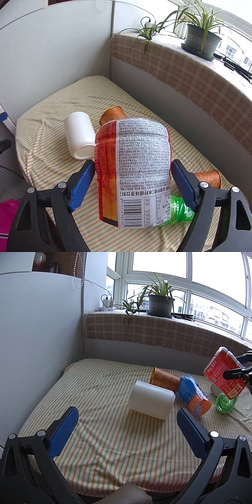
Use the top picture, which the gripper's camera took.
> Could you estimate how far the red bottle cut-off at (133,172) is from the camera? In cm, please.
around 8.5 centimetres
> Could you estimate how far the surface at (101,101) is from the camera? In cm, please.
around 40.2 centimetres
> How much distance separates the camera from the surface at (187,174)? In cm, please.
around 7.9 centimetres
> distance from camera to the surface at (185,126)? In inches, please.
around 16.2 inches
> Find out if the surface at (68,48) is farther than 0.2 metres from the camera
yes
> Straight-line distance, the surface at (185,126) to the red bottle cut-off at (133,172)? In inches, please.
around 15.5 inches
